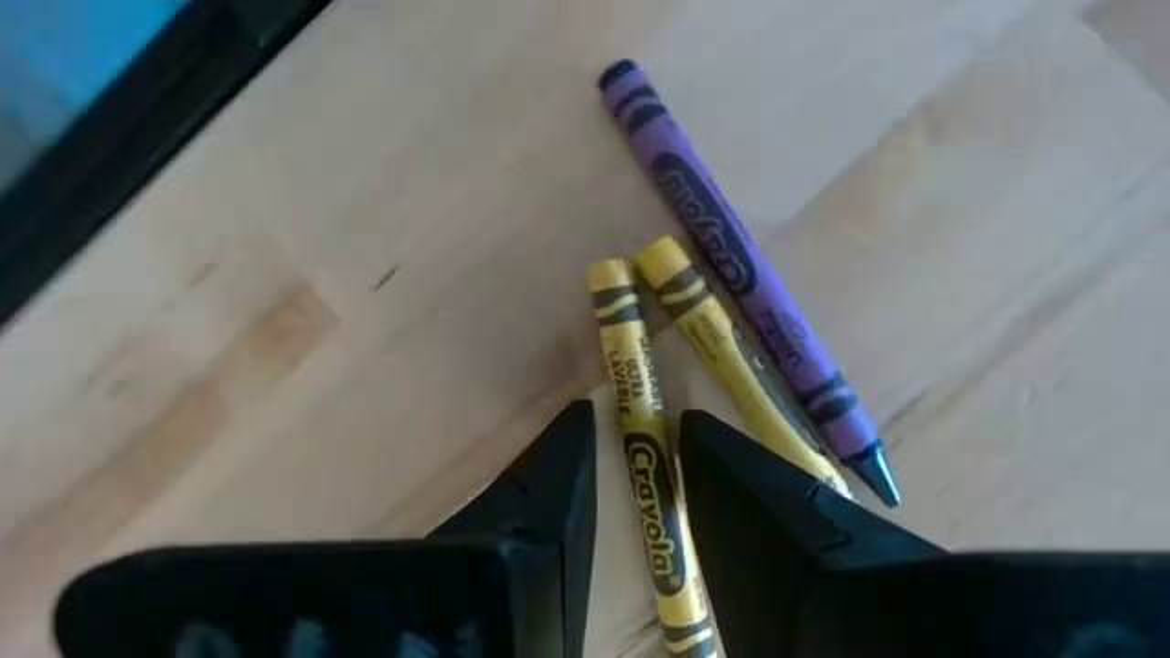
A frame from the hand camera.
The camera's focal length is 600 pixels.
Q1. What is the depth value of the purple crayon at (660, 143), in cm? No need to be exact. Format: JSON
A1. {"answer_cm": 10}

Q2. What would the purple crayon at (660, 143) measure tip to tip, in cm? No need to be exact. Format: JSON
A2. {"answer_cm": 9}

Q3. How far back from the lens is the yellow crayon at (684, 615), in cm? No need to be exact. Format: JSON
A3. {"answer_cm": 10}

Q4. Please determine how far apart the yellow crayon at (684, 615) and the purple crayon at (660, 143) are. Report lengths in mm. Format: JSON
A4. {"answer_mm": 83}

